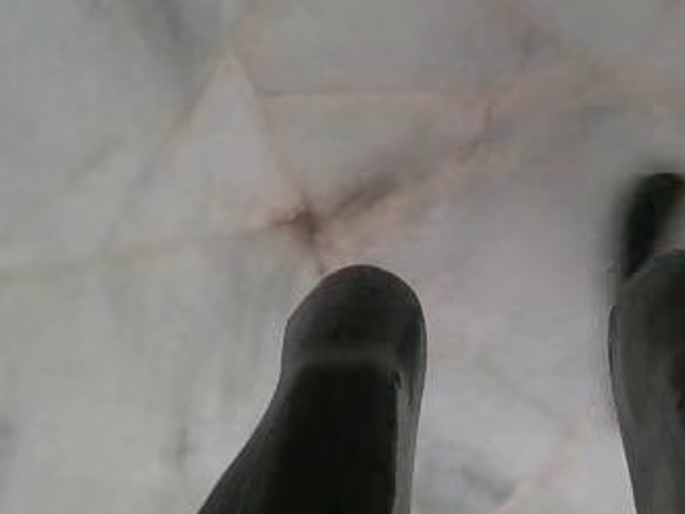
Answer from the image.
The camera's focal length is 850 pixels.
Measured from the camera, the pale tiled floor near (61, 86) is 63 cm away.
Measured point to point, the spot at pixel (65, 406) and the pale tiled floor near (61, 86) are 24 cm apart.
As far as I can tell, the spot at pixel (538, 55) is 54 cm from the camera.
The z-distance from the camera to the spot at pixel (573, 302) is 56 cm.
